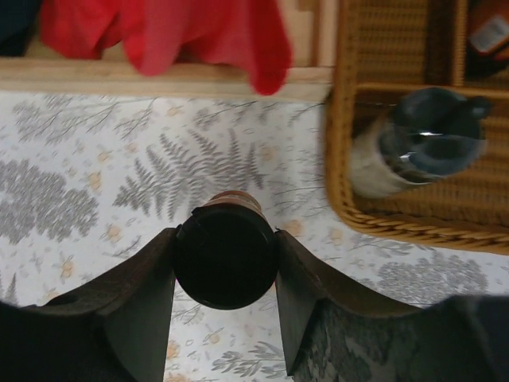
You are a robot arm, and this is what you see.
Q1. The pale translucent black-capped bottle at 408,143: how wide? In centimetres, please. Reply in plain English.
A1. The estimated width of the pale translucent black-capped bottle at 408,143 is 6.0 cm.

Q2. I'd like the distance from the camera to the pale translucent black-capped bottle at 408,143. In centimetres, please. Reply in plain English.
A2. The depth of the pale translucent black-capped bottle at 408,143 is 22.4 cm.

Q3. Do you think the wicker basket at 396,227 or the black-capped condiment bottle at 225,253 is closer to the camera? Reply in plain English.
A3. Between the black-capped condiment bottle at 225,253 and the wicker basket at 396,227, the nearer to the camera turns out to be the black-capped condiment bottle.

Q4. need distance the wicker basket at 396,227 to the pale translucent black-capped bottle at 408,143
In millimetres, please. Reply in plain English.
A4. The distance of the wicker basket at 396,227 from the pale translucent black-capped bottle at 408,143 is about 84 mm.

